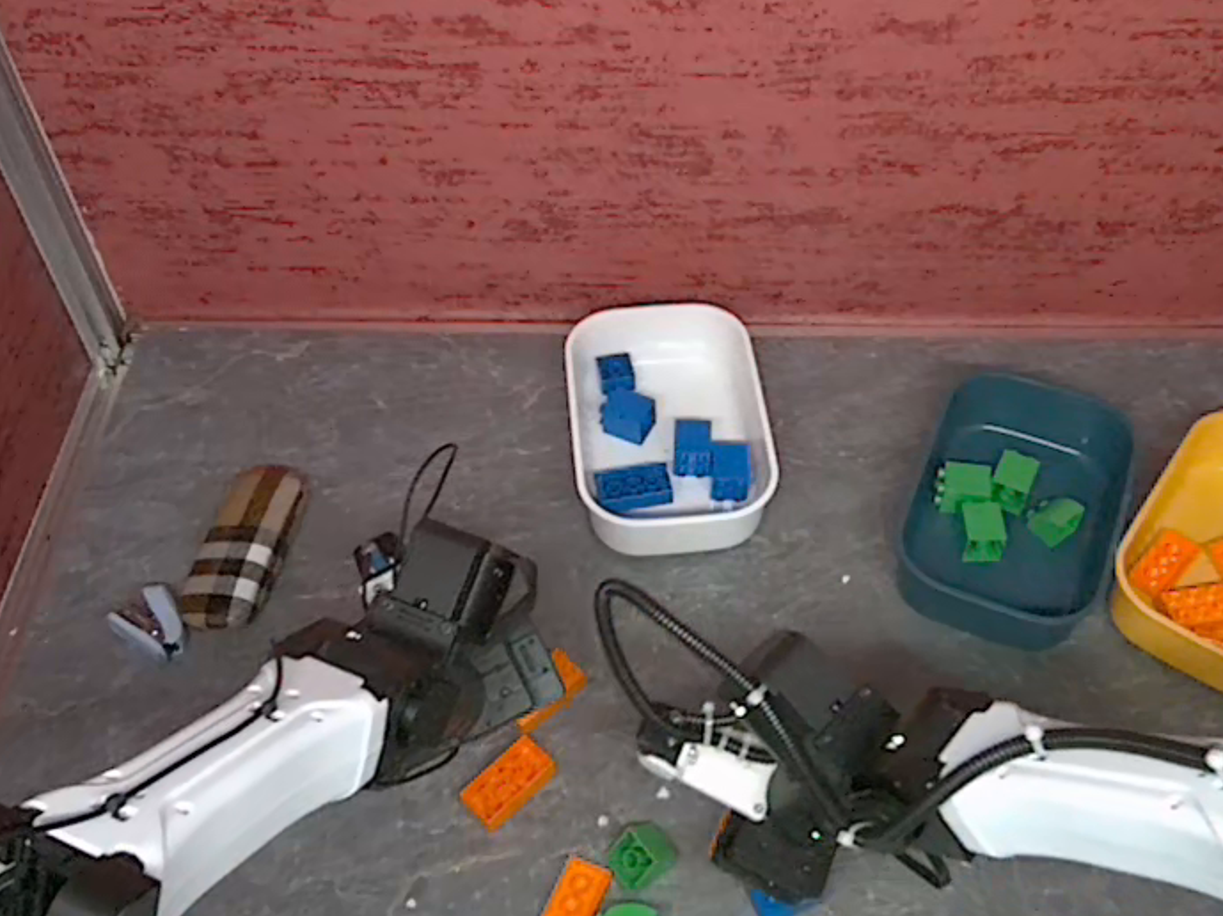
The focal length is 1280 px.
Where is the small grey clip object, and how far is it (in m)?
(153, 627), 1.009 m
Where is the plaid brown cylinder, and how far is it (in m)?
(270, 503), 1.068 m
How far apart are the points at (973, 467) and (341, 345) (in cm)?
60.1
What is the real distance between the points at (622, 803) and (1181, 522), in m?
0.534
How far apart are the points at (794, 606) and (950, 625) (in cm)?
12.5
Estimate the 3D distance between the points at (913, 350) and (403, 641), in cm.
67.1
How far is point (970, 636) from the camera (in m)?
1.025
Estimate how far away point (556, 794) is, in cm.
94.6
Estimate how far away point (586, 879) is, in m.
0.900
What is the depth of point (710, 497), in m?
1.108
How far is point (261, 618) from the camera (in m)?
1.029
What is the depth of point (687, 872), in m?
0.908
